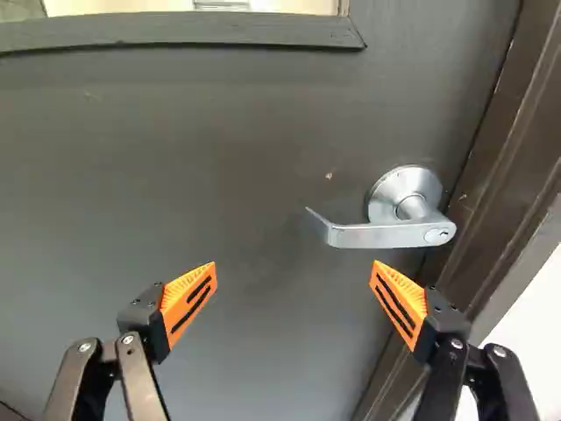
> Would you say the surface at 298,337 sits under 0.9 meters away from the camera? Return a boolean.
True
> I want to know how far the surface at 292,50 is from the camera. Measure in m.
Roughly 0.177 meters.
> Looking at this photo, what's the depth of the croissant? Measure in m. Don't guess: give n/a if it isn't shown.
n/a
